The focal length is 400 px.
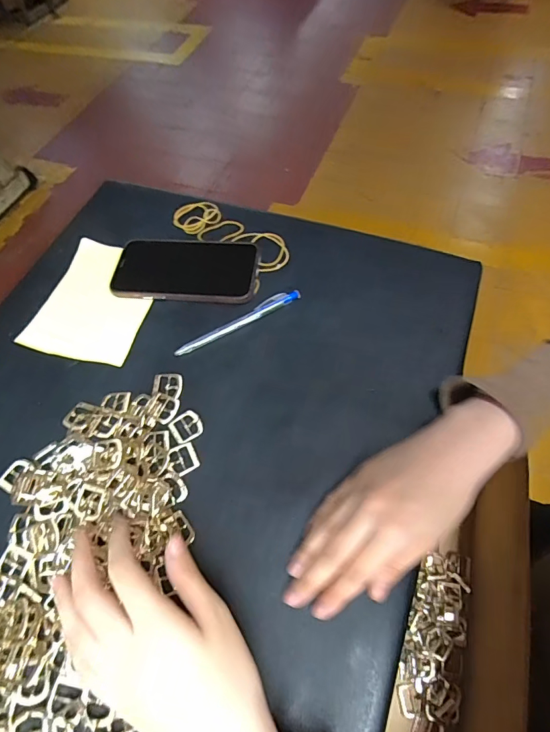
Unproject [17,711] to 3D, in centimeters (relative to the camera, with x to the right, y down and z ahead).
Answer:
(-17.3, 23.2, 27.1)

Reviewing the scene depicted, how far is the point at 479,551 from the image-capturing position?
432 millimetres

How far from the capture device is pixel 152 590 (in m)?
0.244

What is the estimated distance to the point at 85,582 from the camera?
0.248m

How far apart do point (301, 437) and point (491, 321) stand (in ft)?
3.836

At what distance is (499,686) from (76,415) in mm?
449

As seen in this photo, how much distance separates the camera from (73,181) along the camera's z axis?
5.945 feet

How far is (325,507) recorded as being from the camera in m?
0.315

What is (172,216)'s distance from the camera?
1.645 feet

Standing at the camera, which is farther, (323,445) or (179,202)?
(179,202)

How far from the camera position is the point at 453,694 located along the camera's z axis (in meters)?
0.397

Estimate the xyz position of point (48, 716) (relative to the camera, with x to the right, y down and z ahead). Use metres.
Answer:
(-0.151, 0.234, 0.269)

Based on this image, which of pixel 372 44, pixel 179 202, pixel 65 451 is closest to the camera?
pixel 65 451

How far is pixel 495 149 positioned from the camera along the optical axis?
163.8 cm

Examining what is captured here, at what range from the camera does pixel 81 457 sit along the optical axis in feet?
1.147

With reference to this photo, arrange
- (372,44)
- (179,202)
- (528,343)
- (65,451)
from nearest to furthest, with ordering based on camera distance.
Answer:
1. (65,451)
2. (179,202)
3. (528,343)
4. (372,44)

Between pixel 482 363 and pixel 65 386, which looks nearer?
pixel 65 386

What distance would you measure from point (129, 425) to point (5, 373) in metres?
0.148

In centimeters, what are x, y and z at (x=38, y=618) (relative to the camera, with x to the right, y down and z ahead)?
(-17.1, 18.3, 29.2)

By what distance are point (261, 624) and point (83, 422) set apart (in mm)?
227

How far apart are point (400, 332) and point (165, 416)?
241mm

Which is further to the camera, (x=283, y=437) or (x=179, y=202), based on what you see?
(x=179, y=202)

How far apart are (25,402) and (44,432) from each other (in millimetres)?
41
